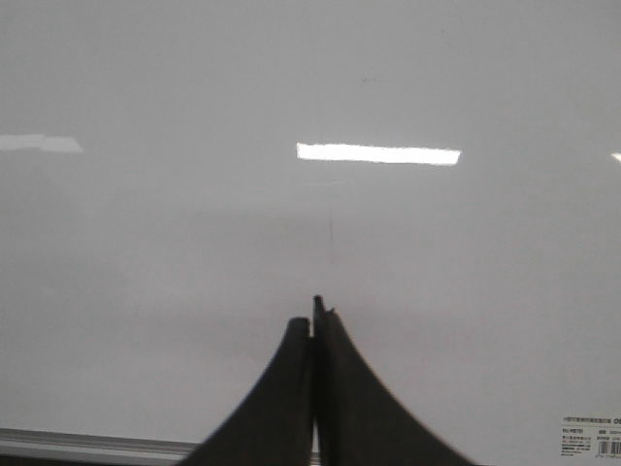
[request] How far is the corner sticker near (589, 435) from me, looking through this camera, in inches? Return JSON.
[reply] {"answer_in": 11.9}
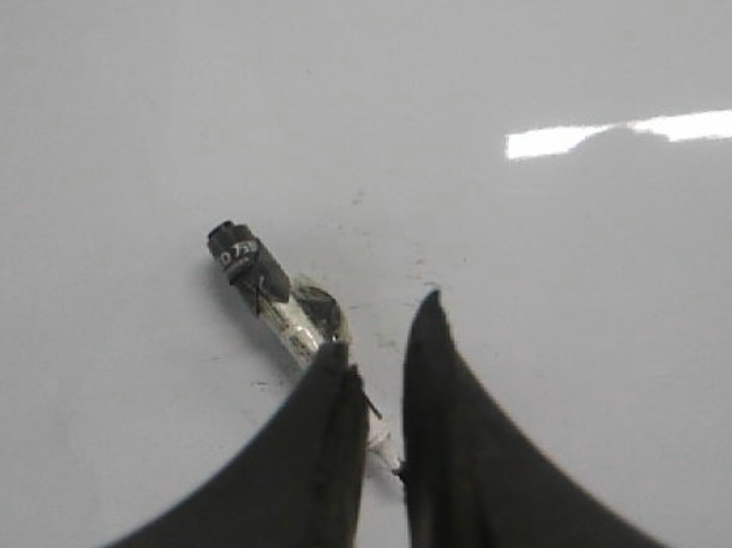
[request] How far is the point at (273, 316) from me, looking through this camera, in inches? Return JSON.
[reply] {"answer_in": 12.9}
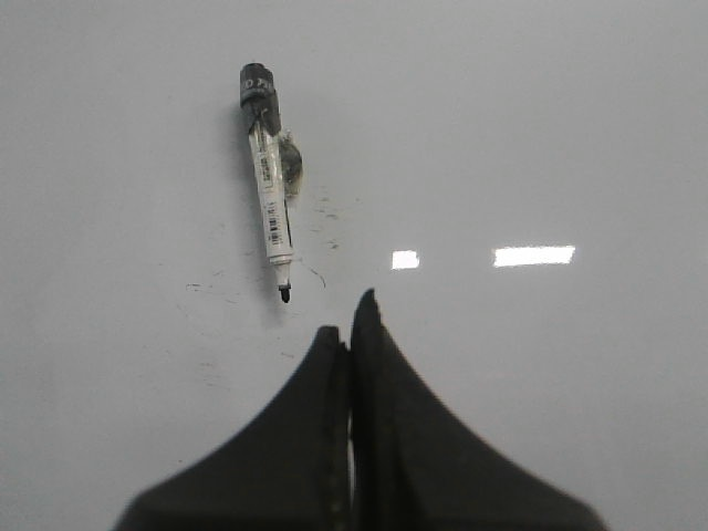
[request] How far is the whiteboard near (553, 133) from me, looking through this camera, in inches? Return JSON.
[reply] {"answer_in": 13.3}
